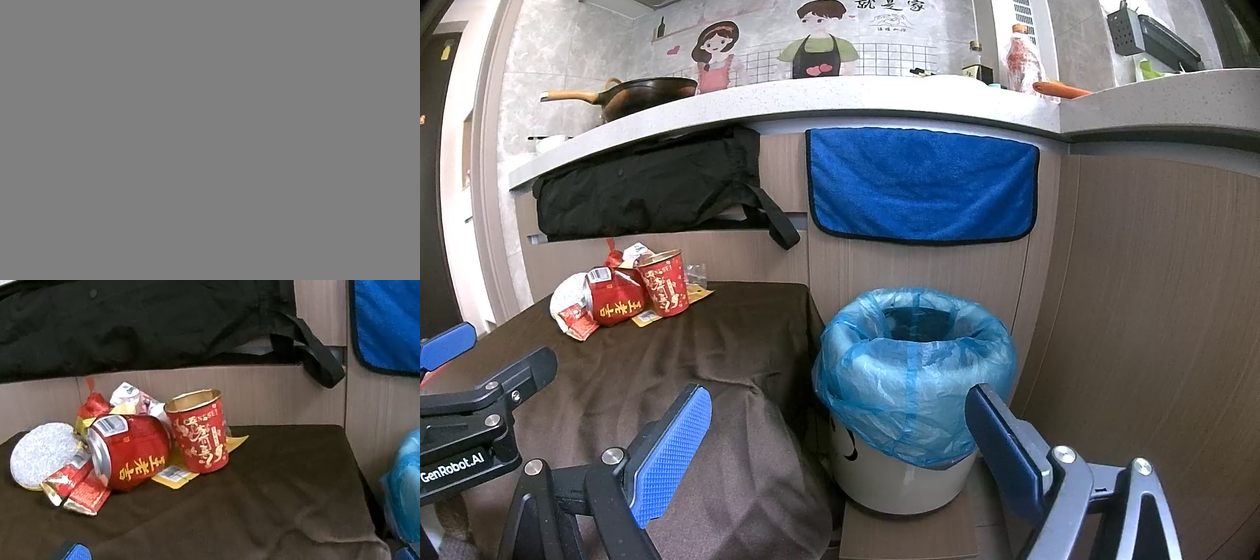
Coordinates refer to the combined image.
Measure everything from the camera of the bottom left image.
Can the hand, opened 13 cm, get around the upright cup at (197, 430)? Yes
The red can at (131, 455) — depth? It's roughly 38.0 cm from the lens.
